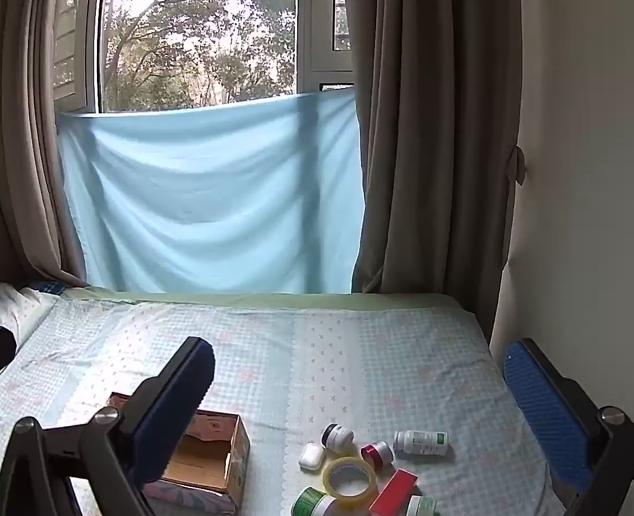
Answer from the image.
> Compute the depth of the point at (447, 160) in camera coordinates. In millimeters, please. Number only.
884
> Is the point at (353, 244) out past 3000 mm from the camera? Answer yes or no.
no
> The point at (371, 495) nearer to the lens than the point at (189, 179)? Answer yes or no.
yes
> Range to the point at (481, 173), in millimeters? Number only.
905
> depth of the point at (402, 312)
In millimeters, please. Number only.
973
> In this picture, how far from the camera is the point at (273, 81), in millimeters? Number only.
1055
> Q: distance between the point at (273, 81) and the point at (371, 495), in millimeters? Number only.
1181
